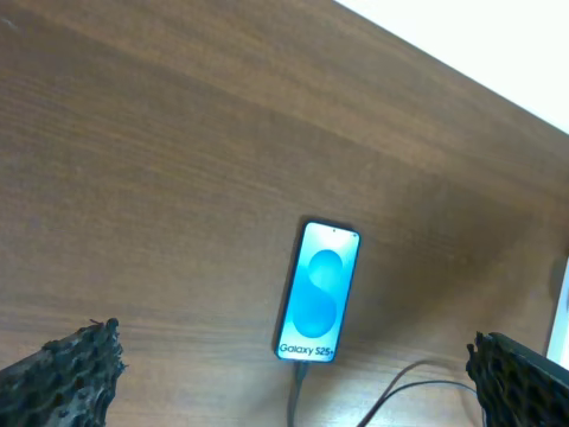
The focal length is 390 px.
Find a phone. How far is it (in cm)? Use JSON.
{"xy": [330, 242], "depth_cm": 44.7}
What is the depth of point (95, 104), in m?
0.35
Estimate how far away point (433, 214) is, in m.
0.52
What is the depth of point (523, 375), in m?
0.08
